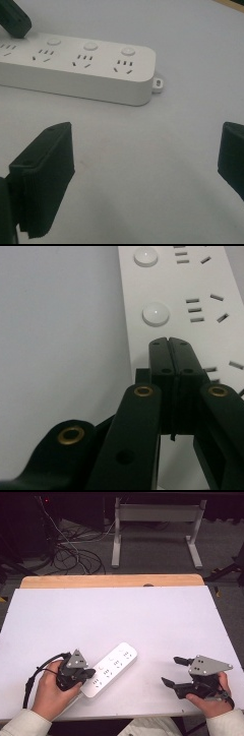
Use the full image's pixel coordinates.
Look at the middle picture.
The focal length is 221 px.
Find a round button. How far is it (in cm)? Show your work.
Pixel: (156, 312)
Opposite edges: (142, 314), (169, 314)
Size in pixels = 169 - 142 = 27 px
Actual size ~ 1.4 cm
Depth = focal length * actual size / size in pixels = 221 * 1.4 / 27 = 11.5 cm
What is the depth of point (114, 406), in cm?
13.4
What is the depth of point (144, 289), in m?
0.13
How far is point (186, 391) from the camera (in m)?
0.08
